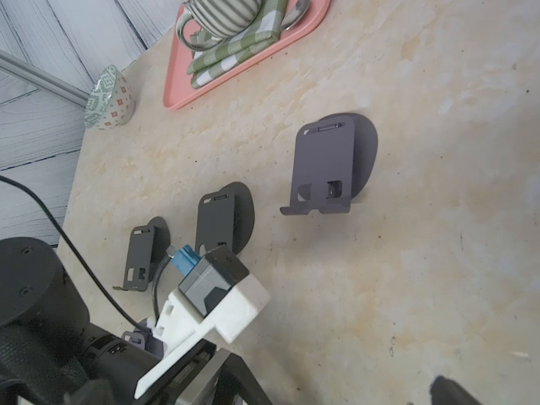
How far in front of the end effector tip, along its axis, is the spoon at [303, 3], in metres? 0.35m
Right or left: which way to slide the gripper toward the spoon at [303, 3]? right
